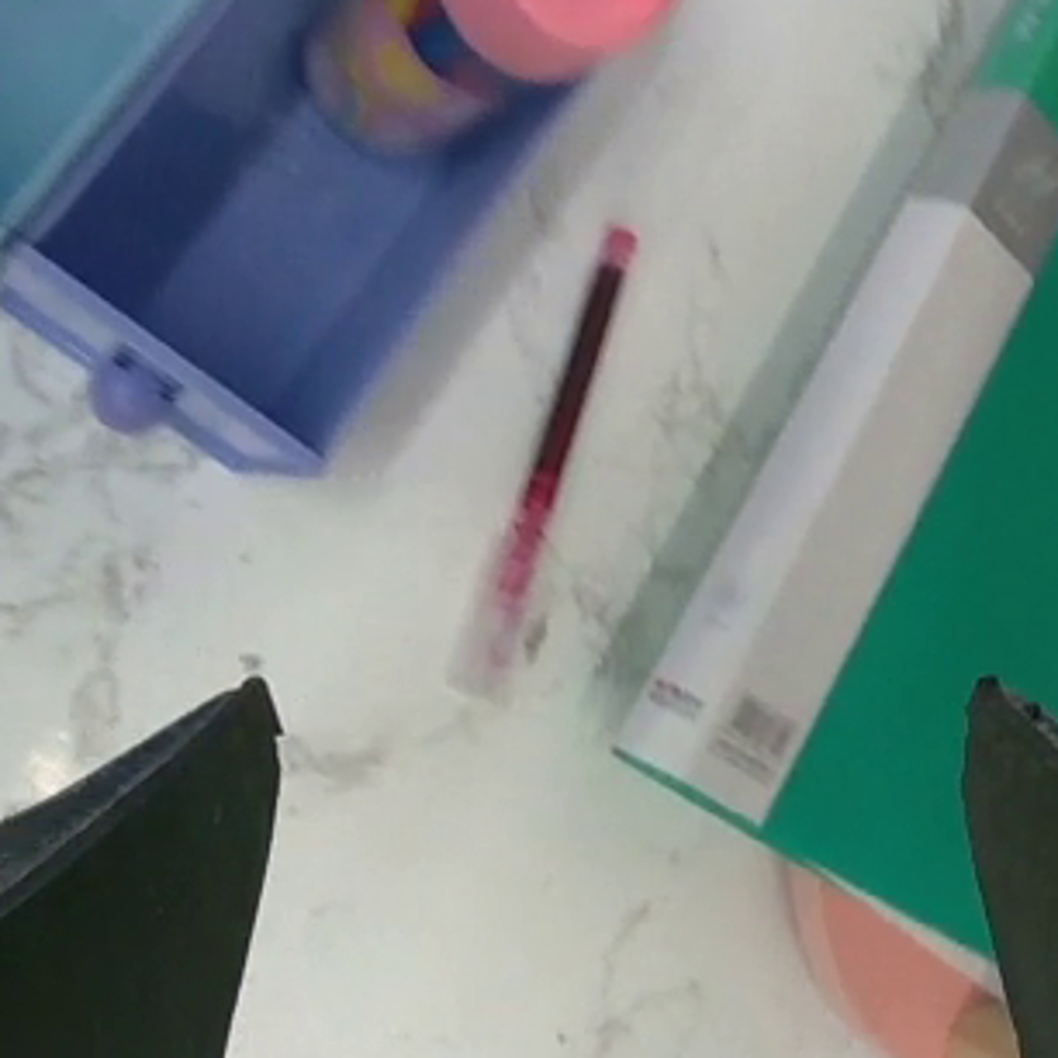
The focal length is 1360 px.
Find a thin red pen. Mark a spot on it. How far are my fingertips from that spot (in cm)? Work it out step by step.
Where the fingertips would meet: at (616, 727), depth ≈ 14.9 cm
Thin red pen: at (489, 655), depth ≈ 38.6 cm
Ahead = object depth - fingertip depth = 38.6 - 14.9 = 23.7 cm
Right of the fingertips ≈ -3.9 cm
Down from the fingertips ≈ 1.3 cm
Straight-line distance = √(ahead² + right² + down²) = √(23.7² + (-3.9)² + 1.3²) = 24.1 cm
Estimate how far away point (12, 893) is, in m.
0.091
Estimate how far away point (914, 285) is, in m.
0.396
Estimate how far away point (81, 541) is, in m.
0.337
